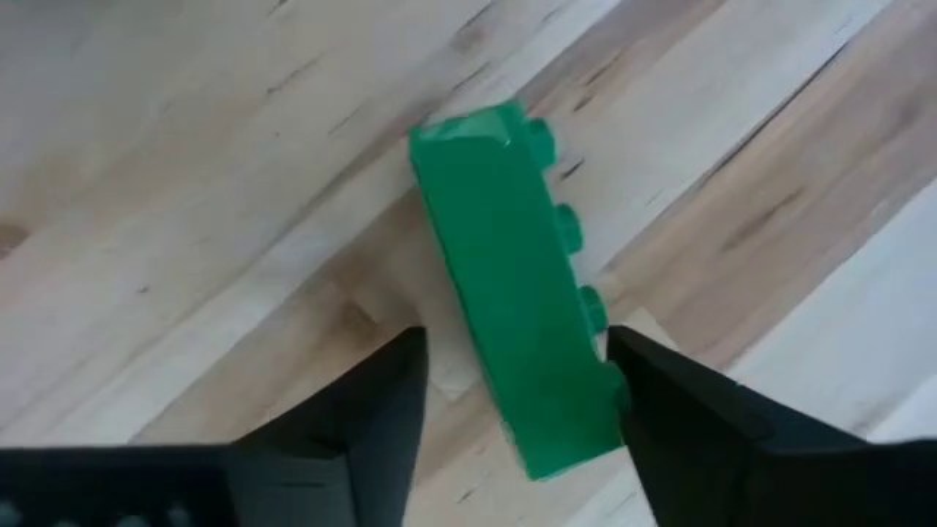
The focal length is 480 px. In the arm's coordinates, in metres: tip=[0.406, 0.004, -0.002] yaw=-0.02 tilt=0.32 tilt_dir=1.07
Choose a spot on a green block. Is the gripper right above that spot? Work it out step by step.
Green block: pixel (513, 290)
Where the gripper would land: (523, 345)
Gap right in the image ≈ -0.007 m
Gap up in the image ≈ 0.016 m
Image right, in the arm's axes = (cos(yaw), sin(yaw)) = (cos(-0.02), sin(-0.02)) = (1.000, -0.020)
Image up, in the arm's axes = (-sin(yaw), cos(yaw)) = (0.020, 1.000)
Move = gap right × image right + gap up × image up = -0.007 × (1.000, -0.020) + 0.016 × (0.020, 1.000) = (-0.007, 0.016) m
Target = tip + move = (0.406, 0.004) + (-0.007, 0.016) = (0.399, 0.020) m
Distance to move = √((-0.007)² + 0.016²) = 0.017 m
Lined up (within 0.02 m)? 0.017 < 0.02, so yes
